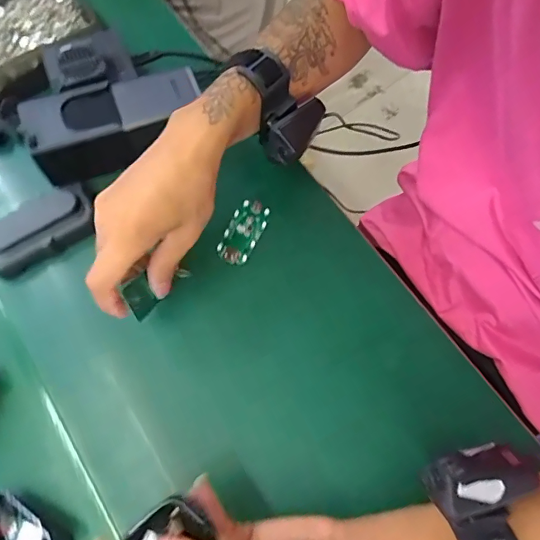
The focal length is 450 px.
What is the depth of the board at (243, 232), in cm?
40.9
